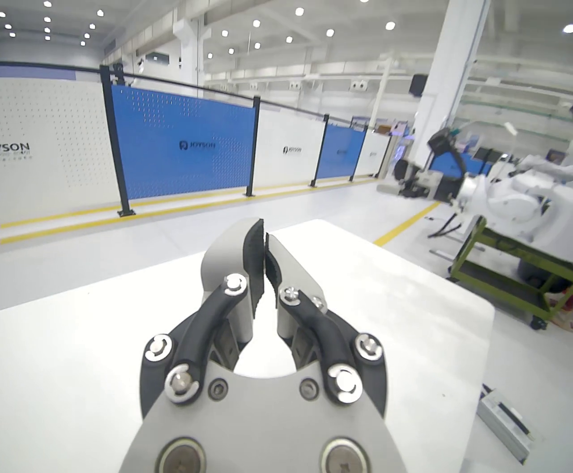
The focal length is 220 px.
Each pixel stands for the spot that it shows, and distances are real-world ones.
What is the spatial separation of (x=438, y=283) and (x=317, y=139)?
331.7 cm

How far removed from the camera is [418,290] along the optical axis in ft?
1.751

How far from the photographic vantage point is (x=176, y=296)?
0.422 m

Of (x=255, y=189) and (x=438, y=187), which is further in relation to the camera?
(x=255, y=189)

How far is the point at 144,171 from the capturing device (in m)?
1.923

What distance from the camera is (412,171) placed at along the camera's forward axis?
45.6cm

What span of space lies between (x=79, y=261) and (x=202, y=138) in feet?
5.038

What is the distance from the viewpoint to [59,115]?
1359mm

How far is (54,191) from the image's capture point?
1.538 m

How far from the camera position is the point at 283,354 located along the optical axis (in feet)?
1.120

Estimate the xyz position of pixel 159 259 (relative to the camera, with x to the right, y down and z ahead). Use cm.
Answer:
(-77.6, 14.0, 147.4)

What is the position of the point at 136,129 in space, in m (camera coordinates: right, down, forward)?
(-1.131, -0.921, 1.737)

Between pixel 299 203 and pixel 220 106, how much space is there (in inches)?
56.52

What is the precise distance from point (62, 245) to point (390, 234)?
305.0 centimetres

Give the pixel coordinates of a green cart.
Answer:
[505, 260]

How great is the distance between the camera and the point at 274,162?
299.5 cm

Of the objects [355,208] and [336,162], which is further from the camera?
[336,162]
